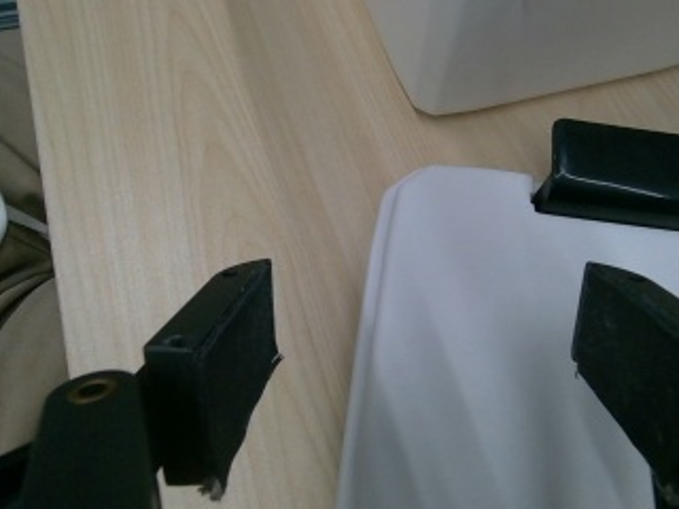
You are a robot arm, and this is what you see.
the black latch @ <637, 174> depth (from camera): 0.15 meters.
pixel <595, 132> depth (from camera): 0.16 meters.
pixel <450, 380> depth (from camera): 0.14 meters.
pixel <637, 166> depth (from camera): 0.16 meters.
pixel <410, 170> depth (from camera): 0.21 meters.
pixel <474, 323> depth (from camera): 0.15 meters.
